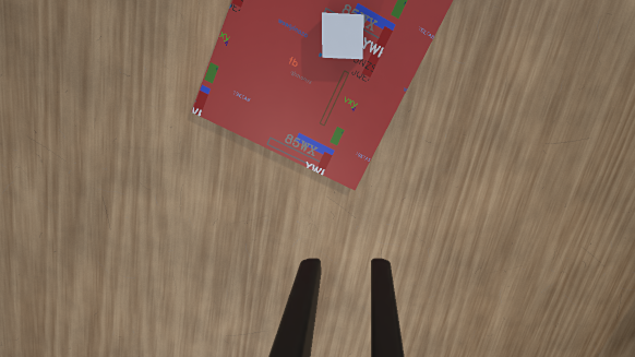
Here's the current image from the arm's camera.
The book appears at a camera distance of 338 mm.
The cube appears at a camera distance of 312 mm.
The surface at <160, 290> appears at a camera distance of 421 mm.
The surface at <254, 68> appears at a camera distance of 344 mm.
